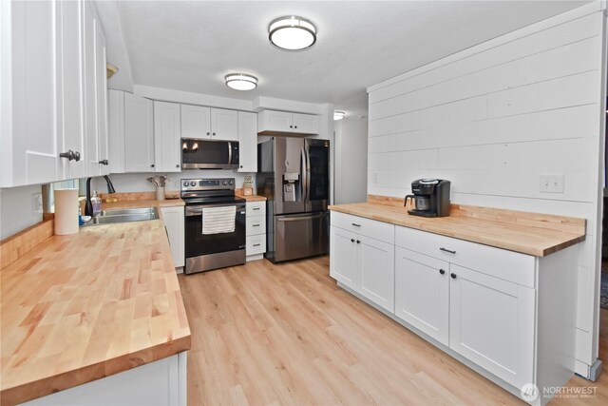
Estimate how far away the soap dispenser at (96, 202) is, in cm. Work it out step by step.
Edges: (94, 191), (97, 215)
Actual size ≈ 20.9 cm
Size in pixels = √((97 - 94)² + (215 - 191)²) = 24 px
Focal length ≈ 290 px
Depth = focal length × actual size / size in pixels = 290 × 20.9 / 24 = 252.5 cm
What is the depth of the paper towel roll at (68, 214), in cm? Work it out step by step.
Edges: (66, 188), (66, 235)
Actual size ≈ 26.5 cm
Size in pixels = 235 - 188 = 47 px
Depth = focal length × actual size / size in pixels = 290 × 26.5 / 47 = 163.5 cm
